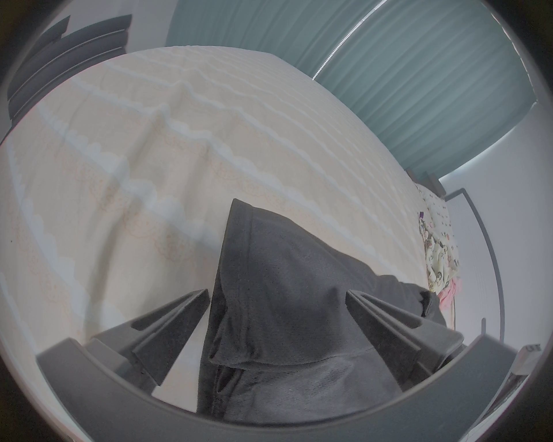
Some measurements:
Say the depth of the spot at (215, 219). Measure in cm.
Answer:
Approximately 9.8 centimetres.
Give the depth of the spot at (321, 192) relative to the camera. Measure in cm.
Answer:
About 17.5 centimetres.
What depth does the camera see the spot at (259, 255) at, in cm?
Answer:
9.7 centimetres or so.
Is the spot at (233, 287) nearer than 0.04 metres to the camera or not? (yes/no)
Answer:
no
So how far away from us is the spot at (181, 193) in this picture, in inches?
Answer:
Looks like 3.6 inches.
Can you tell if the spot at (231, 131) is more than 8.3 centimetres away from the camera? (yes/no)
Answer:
yes
